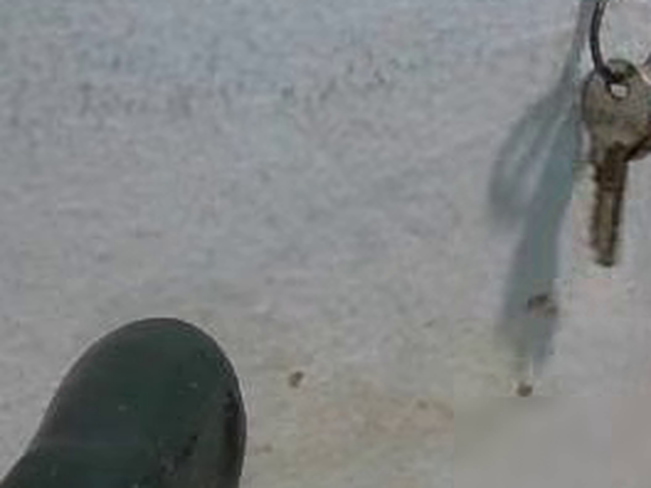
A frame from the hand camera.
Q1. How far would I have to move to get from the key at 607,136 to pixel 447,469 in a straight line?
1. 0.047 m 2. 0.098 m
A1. 2

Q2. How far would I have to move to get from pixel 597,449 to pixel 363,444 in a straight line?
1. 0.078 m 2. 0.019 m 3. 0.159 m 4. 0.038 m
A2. 1

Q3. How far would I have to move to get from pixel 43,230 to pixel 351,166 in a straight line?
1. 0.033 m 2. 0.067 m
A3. 2

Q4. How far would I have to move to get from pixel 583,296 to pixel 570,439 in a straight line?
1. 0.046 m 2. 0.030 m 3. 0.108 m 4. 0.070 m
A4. 1

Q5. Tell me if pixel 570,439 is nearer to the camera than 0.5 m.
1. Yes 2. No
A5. 1

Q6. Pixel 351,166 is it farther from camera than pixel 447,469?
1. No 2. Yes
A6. 1

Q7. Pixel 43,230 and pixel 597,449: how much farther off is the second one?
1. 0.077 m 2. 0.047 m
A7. 1

